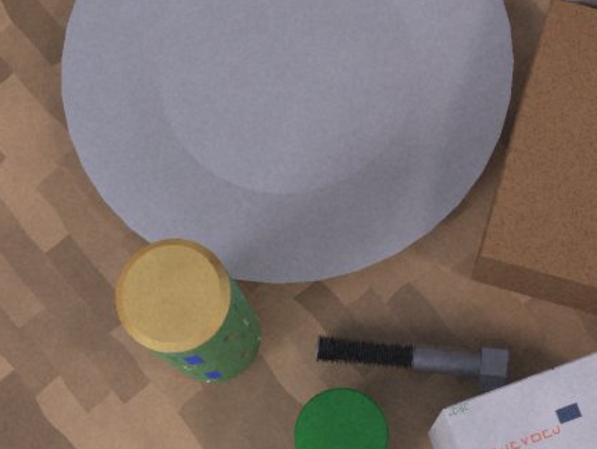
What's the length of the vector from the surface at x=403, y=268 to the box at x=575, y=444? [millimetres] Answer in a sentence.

As the crow flies, the surface at x=403, y=268 to the box at x=575, y=444 is 206 mm.

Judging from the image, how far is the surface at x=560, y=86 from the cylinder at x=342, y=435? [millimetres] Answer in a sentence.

The direct distance between the surface at x=560, y=86 and the cylinder at x=342, y=435 works out to 215 mm.

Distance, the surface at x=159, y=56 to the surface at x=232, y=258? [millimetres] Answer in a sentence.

Measured point to point, the surface at x=159, y=56 and the surface at x=232, y=258 are 136 mm apart.

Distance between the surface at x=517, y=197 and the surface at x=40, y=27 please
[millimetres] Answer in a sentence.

distance from the surface at x=517, y=197 to the surface at x=40, y=27 is roughly 313 mm

